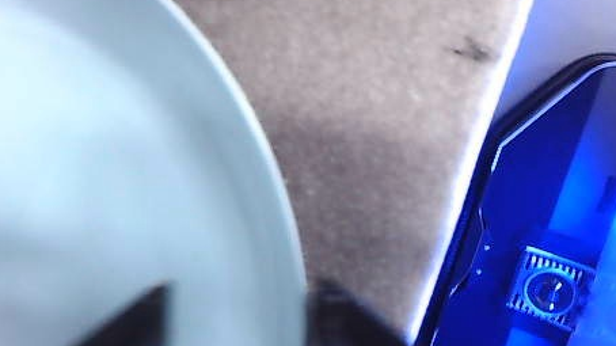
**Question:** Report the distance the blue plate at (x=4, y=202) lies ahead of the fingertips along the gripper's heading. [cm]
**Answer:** 3.8 cm forward.

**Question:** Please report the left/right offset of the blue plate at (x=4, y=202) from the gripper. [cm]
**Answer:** 6.4 cm left or so.

